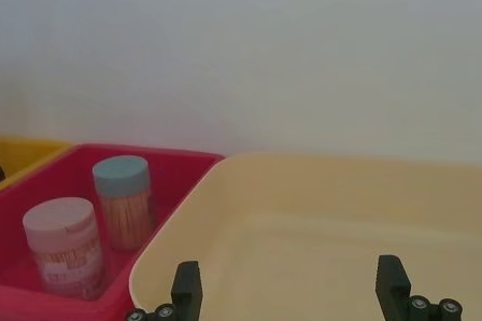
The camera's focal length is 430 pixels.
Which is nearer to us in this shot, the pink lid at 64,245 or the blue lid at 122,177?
I'd say the pink lid.
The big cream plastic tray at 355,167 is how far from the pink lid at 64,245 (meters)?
About 0.269 meters apart.
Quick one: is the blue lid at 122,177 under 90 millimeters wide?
Yes
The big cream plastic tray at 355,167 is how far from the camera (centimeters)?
Close to 42.4 centimeters.
